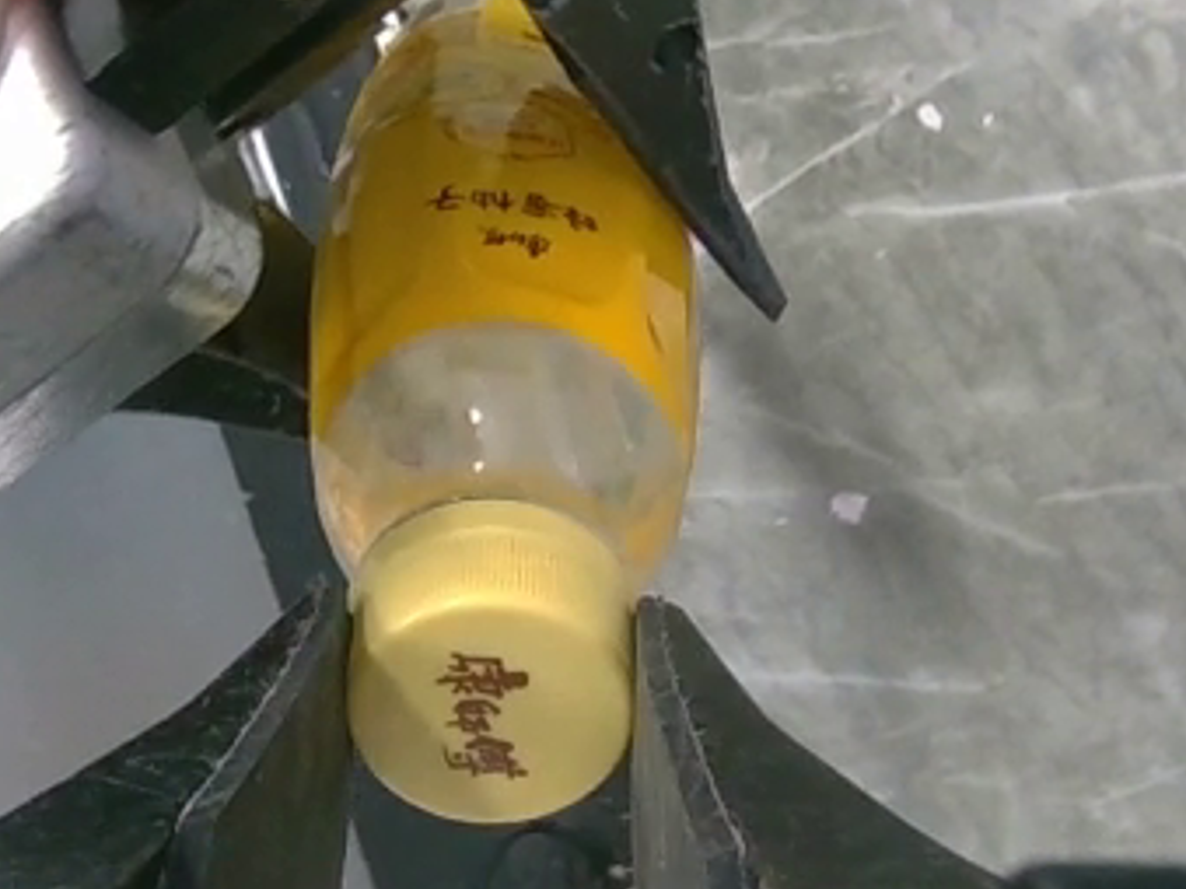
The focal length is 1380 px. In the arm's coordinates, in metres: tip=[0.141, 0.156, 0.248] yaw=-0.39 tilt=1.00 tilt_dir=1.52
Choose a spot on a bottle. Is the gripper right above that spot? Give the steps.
Bottle: pixel (502, 285)
Spot straight below the gripper: (490, 632)
Error right in the picture ≈ -0.008 m
Error up in the picture ≈ 0.041 m
Picture right, in the arm's axes = (cos(yaw), sin(yaw)) = (cos(-0.39), sin(-0.39)) = (0.925, -0.380)
Picture up, in the arm's axes = (-sin(yaw), cos(yaw)) = (0.380, 0.925)
Move = error right × picture right + error up × picture up = -0.008 × (0.925, -0.380) + 0.041 × (0.380, 0.925) = (0.008, 0.041) m
Goal = tip + move = (0.141, 0.156) + (0.008, 0.041) = (0.149, 0.197) m
Length of the move = √(0.008² + 0.041²) = 0.042 m
Lined up (within 0.02 m)? 0.042 ≥ 0.02, so no
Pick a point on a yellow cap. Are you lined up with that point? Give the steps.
Yellow cap: pixel (495, 610)
Spot straight below the gripper: (490, 632)
Error right in the picture ≈ 0.008 m
Error up in the picture ≈ 0.003 m
Picture right, in the arm's axes = (cos(yaw), sin(yaw)) = (cos(-0.39), sin(-0.39)) = (0.925, -0.380)
Picture up, in the arm's axes = (-sin(yaw), cos(yaw)) = (0.380, 0.925)
Move = error right × picture right + error up × picture up = 0.008 × (0.925, -0.380) + 0.003 × (0.380, 0.925) = (0.009, 0.000) m
Goal = tip + move = (0.141, 0.156) + (0.009, 0.000) = (0.150, 0.156) m
Length of the move = √(0.009² + 0.000²) = 0.009 m
Lined up (within 0.02 m)? 0.009 < 0.02, so yes
